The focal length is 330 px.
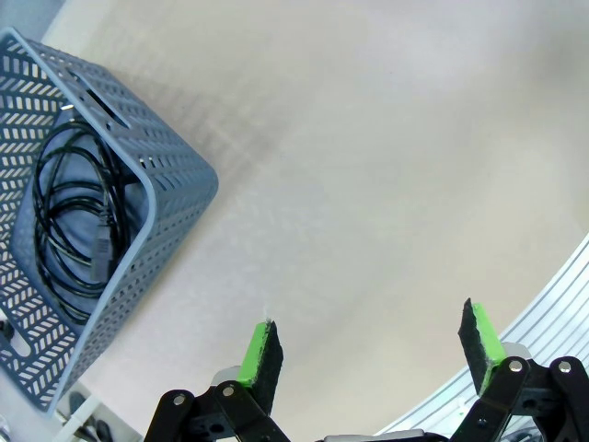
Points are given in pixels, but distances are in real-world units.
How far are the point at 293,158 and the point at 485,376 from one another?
0.222 m

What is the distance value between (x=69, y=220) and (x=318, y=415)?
0.352 metres

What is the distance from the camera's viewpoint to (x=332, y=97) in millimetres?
259

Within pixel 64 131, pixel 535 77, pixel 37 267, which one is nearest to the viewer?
pixel 535 77

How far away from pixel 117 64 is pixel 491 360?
36.6 centimetres

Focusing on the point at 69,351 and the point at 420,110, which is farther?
the point at 69,351

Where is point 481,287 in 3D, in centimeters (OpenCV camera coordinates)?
(17.4, 5.8, 27.7)

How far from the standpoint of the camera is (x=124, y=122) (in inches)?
7.95

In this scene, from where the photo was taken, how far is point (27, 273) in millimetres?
338

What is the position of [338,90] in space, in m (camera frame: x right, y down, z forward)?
(0.034, -0.111, 0.257)

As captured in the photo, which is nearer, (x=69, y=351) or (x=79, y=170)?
(x=79, y=170)

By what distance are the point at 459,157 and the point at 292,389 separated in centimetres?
28.0

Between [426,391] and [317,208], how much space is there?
0.229 m

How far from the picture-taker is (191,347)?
328mm

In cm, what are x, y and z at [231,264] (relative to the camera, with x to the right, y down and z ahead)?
(-5.9, 3.5, 30.1)

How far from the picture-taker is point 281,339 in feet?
1.024

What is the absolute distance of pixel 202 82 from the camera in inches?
10.58

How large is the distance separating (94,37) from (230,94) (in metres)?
0.182

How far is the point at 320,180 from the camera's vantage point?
0.275 metres

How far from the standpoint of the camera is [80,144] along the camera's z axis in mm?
287

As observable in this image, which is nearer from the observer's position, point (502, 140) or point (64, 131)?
point (502, 140)

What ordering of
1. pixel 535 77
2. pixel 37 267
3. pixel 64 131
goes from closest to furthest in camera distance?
pixel 535 77, pixel 64 131, pixel 37 267

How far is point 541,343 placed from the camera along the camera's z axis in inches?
11.15
